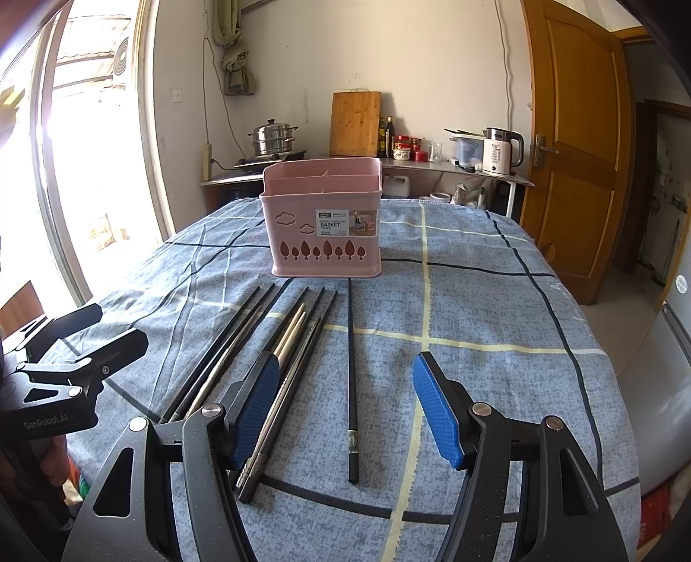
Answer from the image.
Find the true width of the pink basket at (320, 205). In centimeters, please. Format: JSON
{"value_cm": 13.6}
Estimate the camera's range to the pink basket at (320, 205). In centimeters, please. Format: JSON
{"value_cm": 29.0}
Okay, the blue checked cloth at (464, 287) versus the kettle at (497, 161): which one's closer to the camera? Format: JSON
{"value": "blue checked cloth"}
